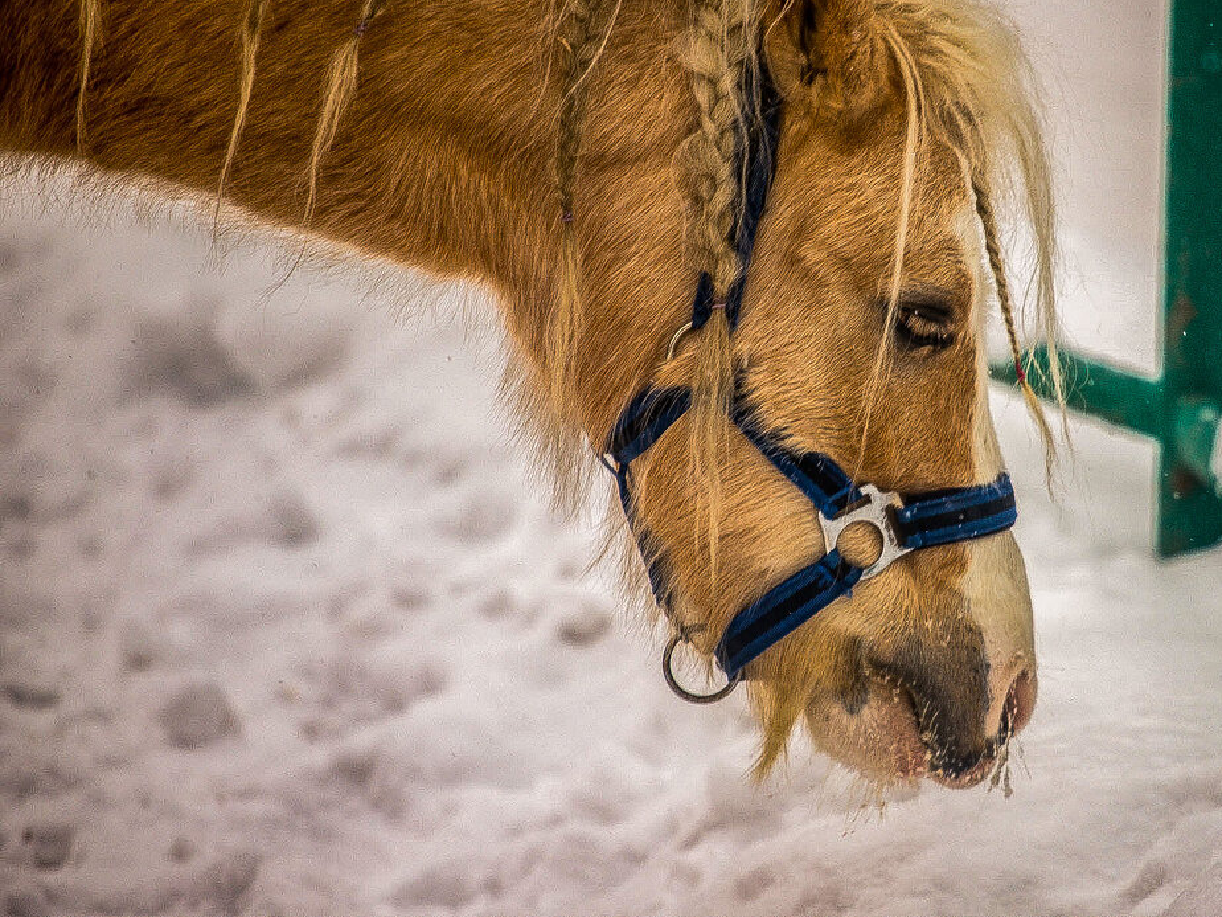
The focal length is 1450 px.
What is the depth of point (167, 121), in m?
0.809
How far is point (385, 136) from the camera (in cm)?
81.6
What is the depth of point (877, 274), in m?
0.809
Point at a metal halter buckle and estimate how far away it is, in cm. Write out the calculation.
Pixel: (874, 520)
Endpoints: (851, 508), (906, 555)
Apparent span = √((906 − 851)² + (555 − 508)²) = 72 px
True span ≈ 4.2 cm
Distance = focal length × true span / apparent span = 1450 × 4.2 / 72 = 84.6 cm
